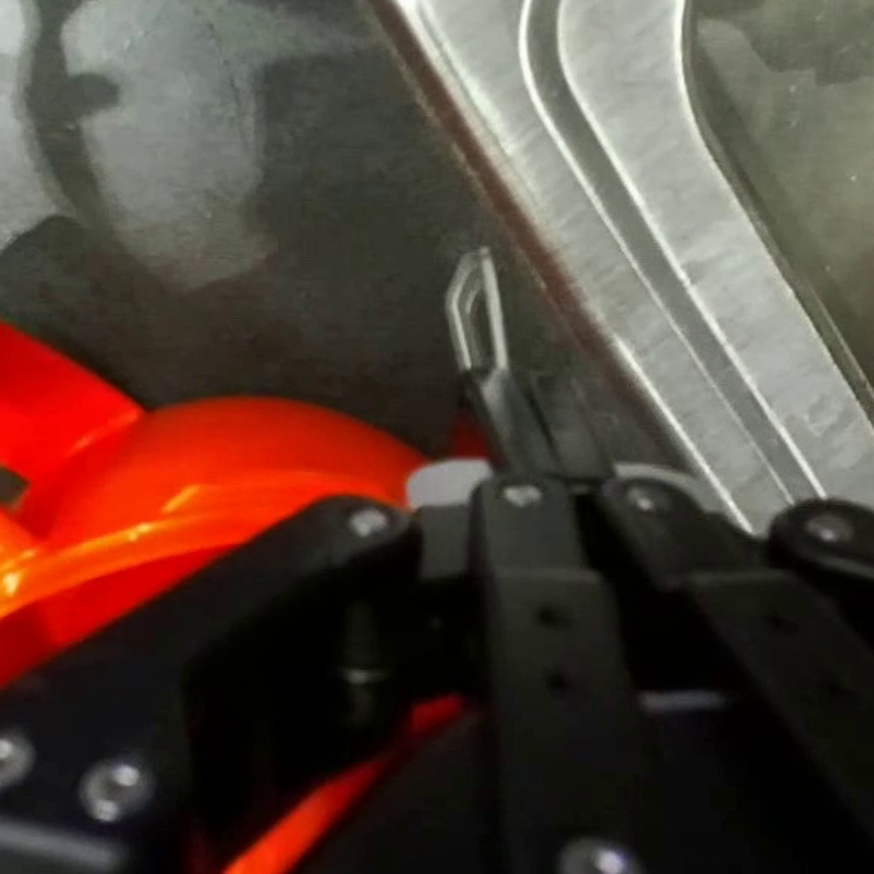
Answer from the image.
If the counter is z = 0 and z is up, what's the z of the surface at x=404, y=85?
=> 0.0 cm.
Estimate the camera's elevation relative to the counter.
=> 22.4 cm.
